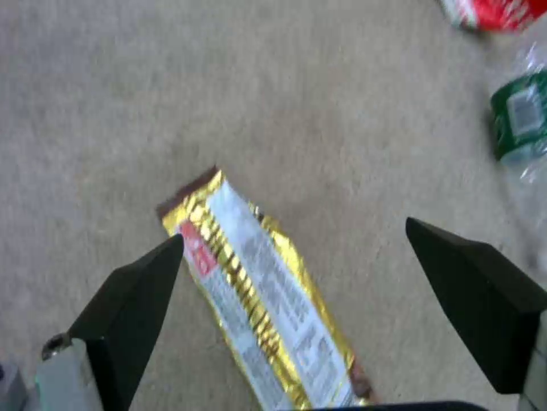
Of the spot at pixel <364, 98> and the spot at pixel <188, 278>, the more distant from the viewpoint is the spot at pixel <364, 98>.
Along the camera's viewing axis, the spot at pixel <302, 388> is 20.1 centimetres out.
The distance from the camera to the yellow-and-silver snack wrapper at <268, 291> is 21.0 centimetres.
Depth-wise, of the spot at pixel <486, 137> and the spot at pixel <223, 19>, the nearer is the spot at pixel <223, 19>.
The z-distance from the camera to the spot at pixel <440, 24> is 35.3 centimetres.
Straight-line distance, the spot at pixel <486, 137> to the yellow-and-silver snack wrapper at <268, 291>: 29.6 centimetres.
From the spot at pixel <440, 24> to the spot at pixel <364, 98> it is 16.1 centimetres.
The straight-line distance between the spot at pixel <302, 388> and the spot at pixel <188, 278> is 10.1 centimetres.
